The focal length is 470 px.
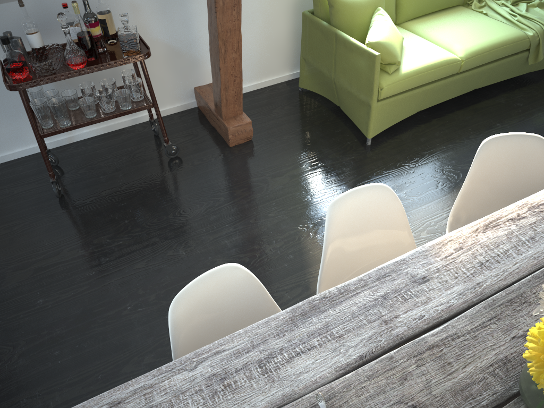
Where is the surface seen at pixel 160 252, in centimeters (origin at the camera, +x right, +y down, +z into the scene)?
(-58, 25, 247)

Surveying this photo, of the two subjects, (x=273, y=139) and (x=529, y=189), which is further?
(x=273, y=139)

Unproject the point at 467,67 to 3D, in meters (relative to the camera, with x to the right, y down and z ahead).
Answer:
(1.30, -0.91, 3.13)

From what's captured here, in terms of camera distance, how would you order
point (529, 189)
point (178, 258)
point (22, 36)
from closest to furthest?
point (529, 189) < point (178, 258) < point (22, 36)

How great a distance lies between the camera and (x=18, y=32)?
2.72 m

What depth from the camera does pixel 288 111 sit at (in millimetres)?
3453

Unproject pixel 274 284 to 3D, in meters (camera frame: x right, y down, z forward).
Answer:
(0.01, 0.39, 2.28)

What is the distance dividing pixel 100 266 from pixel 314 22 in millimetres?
2083

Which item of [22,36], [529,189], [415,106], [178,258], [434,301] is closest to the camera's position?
[434,301]

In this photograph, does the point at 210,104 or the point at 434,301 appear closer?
the point at 434,301

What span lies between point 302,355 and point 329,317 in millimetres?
130

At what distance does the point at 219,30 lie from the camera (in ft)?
8.62

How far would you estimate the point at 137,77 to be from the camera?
2.82 m

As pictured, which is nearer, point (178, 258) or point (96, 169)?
point (178, 258)

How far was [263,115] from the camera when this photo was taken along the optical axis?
3424 millimetres

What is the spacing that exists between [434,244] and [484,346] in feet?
1.11

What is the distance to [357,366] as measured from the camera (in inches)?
44.3

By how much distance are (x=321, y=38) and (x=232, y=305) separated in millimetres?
2325

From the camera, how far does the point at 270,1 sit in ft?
11.0

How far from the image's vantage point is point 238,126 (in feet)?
10.1

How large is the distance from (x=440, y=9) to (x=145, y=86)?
2.28m

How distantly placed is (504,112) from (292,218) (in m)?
1.84

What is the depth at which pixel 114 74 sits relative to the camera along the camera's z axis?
3128 millimetres
